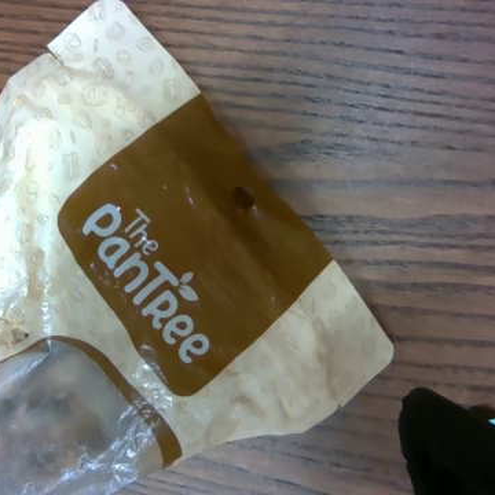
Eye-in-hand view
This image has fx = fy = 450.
Say whether the arm needs to shift left or right to align with the snack bag seen at 138,322. left
If the gripper moves 2 centimetres in the direction it points, is it still short of the snack bag seen at 138,322, or not? (yes/no) yes
